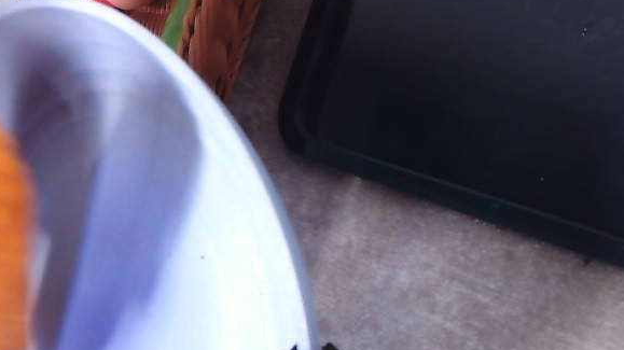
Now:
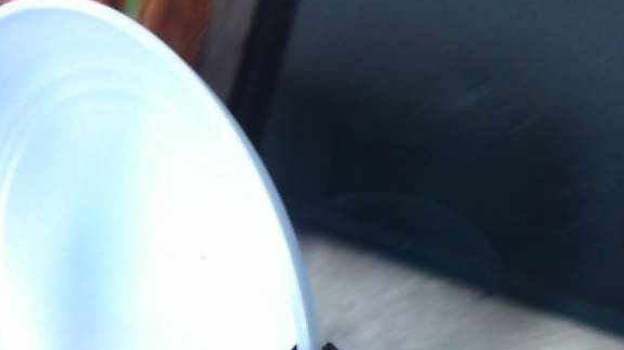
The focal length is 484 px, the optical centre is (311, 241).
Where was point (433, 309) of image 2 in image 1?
[531, 276]
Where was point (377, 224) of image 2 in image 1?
[471, 179]
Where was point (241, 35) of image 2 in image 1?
out of view
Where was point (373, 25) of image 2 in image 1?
out of view
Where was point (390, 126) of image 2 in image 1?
[494, 69]
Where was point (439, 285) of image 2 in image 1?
[539, 250]
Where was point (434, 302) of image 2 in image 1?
[533, 267]
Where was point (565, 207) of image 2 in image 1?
out of view
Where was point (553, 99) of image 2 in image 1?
out of view
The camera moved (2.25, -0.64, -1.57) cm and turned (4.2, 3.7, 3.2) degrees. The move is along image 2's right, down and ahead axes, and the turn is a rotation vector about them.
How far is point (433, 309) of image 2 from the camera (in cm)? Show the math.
Match in image 1: (531, 276)
Lens distortion: small
With the camera's turn undone = (531, 276) rotated by (-4.2, -3.7, -3.2) degrees = (498, 299)
Disparity in x = 498 − 433 = 65 px
Pixels from centre = 498 − 311 = 187 px
Depth = (focal length × move right − pixels from centre × move ahead) ÷ disparity = (484 × 2.25 − 187 × (-1.57)) ÷ 65 = (1089 − (-293.59)) ÷ 65 = 1382.59 ÷ 65 = 21.3 cm
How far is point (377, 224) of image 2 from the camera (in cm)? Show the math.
Match in image 1: (471, 179)
Lens distortion: small
With the camera's turn undone = (471, 179) rotated by (-4.2, -3.7, -3.2) degrees = (433, 208)
Disparity in x = 433 − 377 = 56 px
Pixels from centre = 433 − 311 = 122 px
Depth = (focal length × move right − pixels from centre × move ahead) ÷ disparity = (484 × 2.25 − 122 × (-1.57)) ÷ 56 = (1089 − (-191.54)) ÷ 56 = 1280.54 ÷ 56 = 22.9 cm
